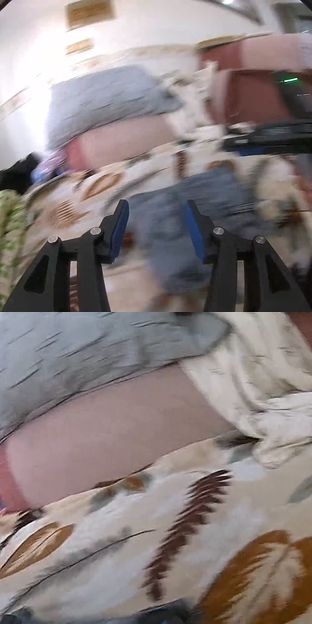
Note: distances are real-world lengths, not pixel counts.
the spot at 106,415 / the spot at 38,481 distance: 7.7 inches
depth at the spot at 106,415: 22.3 inches
extra camera distance the spot at 73,472 compared to the spot at 281,549: 11.9 inches
additional distance the spot at 15,430 beyond the spot at 111,610: 12.2 inches
range the spot at 15,430 to the spot at 281,549: 21.9 inches
the spot at 50,420 depth estimate: 23.4 inches
lens-to-spot at 38,481 distance: 23.9 inches
